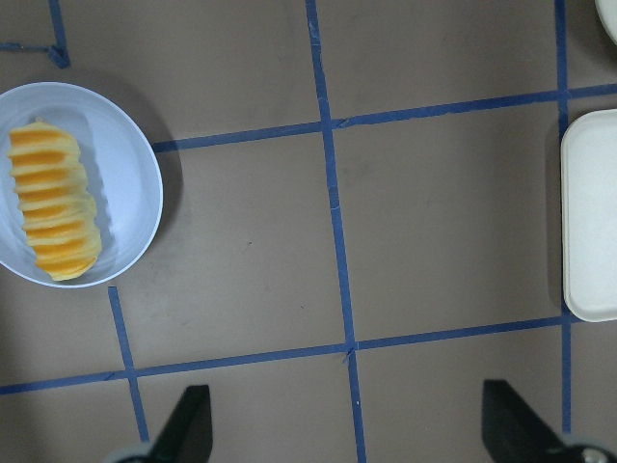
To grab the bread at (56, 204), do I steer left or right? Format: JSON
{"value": "left"}

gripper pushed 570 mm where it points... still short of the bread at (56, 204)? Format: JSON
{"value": false}

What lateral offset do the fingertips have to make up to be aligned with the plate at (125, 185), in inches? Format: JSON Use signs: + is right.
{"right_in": -8}

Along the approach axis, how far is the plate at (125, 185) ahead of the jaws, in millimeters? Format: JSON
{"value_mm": 305}

